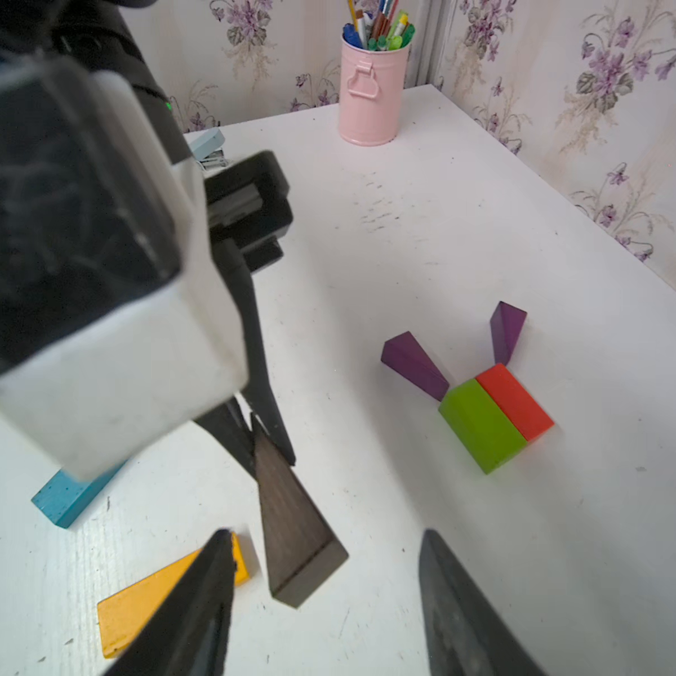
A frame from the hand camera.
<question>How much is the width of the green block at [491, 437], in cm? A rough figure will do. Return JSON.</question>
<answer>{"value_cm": 4}</answer>
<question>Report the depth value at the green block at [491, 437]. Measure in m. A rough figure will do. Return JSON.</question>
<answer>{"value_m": 0.29}</answer>
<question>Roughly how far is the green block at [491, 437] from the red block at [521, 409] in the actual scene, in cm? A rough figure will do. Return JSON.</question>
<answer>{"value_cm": 4}</answer>
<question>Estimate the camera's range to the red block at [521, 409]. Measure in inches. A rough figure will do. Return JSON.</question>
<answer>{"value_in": 12}</answer>
